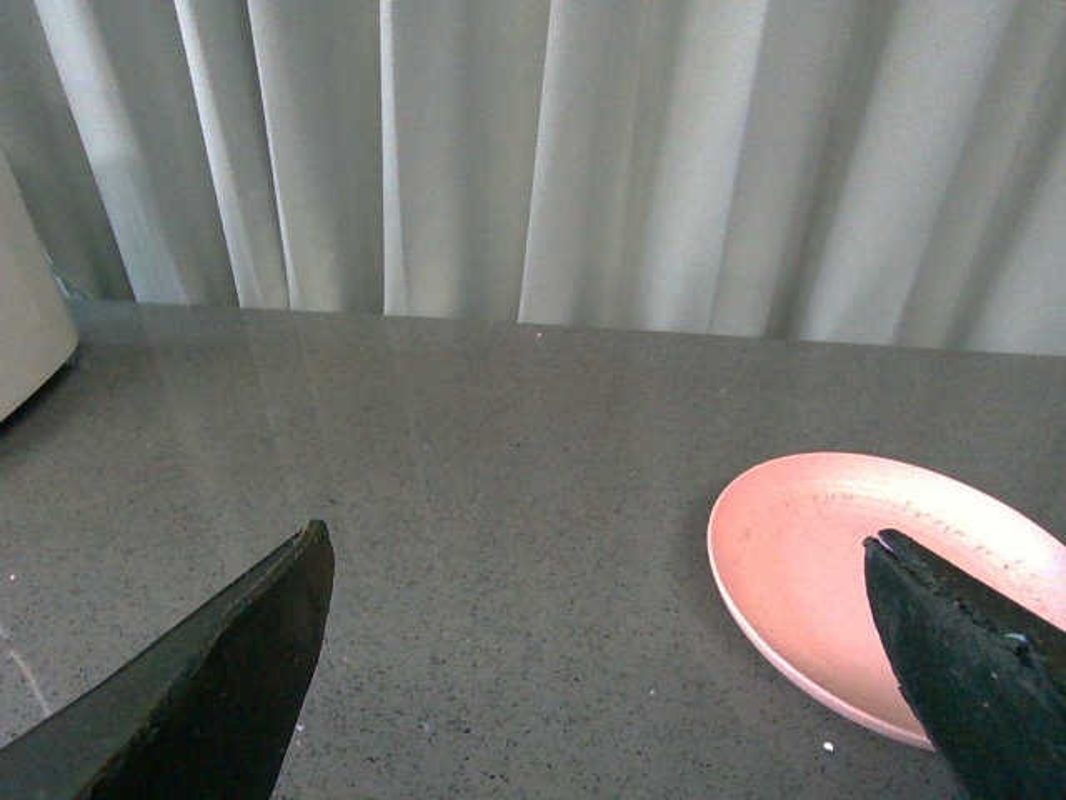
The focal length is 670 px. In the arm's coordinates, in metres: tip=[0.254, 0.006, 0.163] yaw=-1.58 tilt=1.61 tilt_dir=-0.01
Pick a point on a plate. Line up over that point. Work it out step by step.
Plate: at (816, 569)
Going straight down, the gripper lands: below the picture
Error right in the picture ~ 0.178 m
Error up in the picture ~ 0.245 m
Picture right, in the arm's axes = (cos(yaw), sin(yaw)) = (cos(-1.58), sin(-1.58)) = (-0.009, -1.000)
Picture up, in the arm's axes = (-sin(yaw), cos(yaw)) = (1.000, -0.009)
Move = error right * picture right + error up * picture up = 0.178 * (-0.009, -1.000) + 0.245 * (1.000, -0.009) = (0.243, -0.180) m
Goal = tip + move = (0.254, 0.006) + (0.243, -0.180) = (0.497, -0.174) m
Distance to move = sqrt(0.243**2 + (-0.180)**2) = 0.302 m
Lined up to begin with (within 0.02 m)? 0.302 >= 0.02, so no
